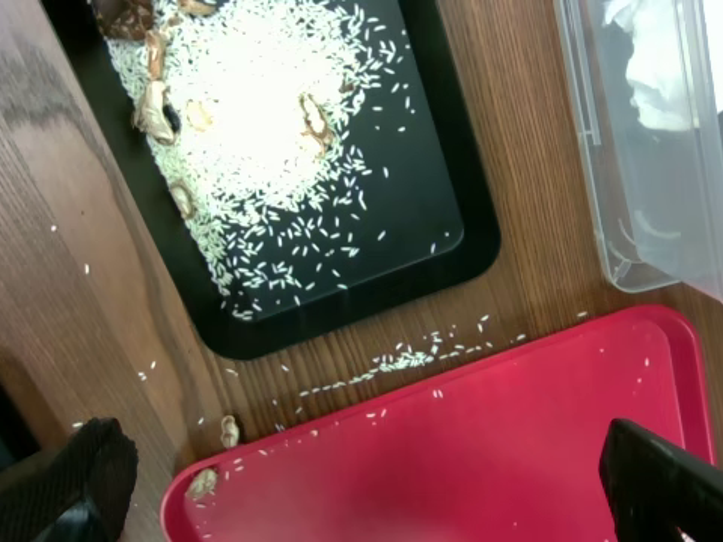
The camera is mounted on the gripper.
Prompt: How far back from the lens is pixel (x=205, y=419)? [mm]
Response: About 344 mm.

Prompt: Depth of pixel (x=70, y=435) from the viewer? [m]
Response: About 0.34 m.

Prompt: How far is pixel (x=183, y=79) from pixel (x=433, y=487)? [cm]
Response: About 33 cm.

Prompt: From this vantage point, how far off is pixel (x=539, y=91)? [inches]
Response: About 12 in.

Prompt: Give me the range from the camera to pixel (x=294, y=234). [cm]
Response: About 31 cm.

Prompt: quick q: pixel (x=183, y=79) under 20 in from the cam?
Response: Yes.

